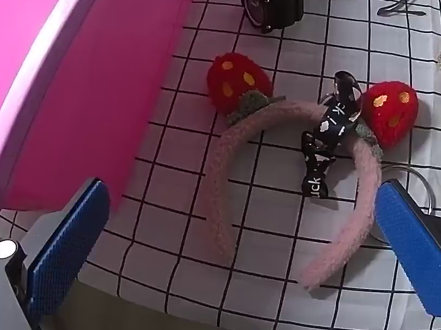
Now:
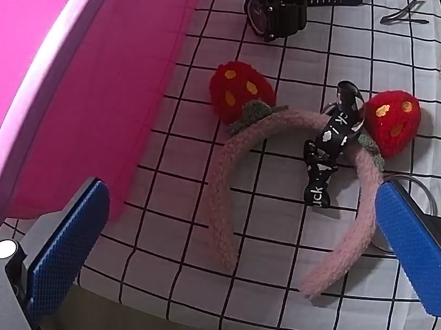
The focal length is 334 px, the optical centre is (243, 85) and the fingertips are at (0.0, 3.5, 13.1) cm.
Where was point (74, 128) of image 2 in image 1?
[70, 116]
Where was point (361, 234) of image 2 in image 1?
[359, 225]
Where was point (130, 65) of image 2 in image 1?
[127, 54]
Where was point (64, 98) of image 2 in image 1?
[59, 85]
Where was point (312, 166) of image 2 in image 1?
[310, 156]
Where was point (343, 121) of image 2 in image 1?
[340, 112]
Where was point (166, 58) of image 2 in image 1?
[163, 49]
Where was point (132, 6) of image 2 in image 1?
out of view
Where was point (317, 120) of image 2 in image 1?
[314, 111]
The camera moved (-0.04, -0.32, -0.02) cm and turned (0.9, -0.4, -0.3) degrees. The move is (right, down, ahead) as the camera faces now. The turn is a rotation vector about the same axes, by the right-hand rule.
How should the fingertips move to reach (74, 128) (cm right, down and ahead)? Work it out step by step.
In image 1: (70, 116)
Lens distortion: too large to triangulate
Depth by eye ≈ 18.1 cm
Right of the camera ≈ -10.2 cm
Down from the camera ≈ 2.6 cm
From the fingertips = (right, down, depth) - fingertips = (-10.2, 2.6, 18.1) - (0.0, 3.5, 13.1) = (-10.2, -0.9, 5.0) cm
Between the fingers? no
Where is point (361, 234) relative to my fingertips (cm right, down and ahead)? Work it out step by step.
In image 1: (359, 225)
Lens distortion: too large to triangulate
Depth by eye ≈ 23.2 cm
Right of the camera ≈ 9.2 cm
Down from the camera ≈ 11.7 cm
From the fingertips = (right, down, depth) - fingertips = (9.2, 11.7, 23.2) - (0.0, 3.5, 13.1) = (9.2, 8.2, 10.1) cm
Between the fingers? no
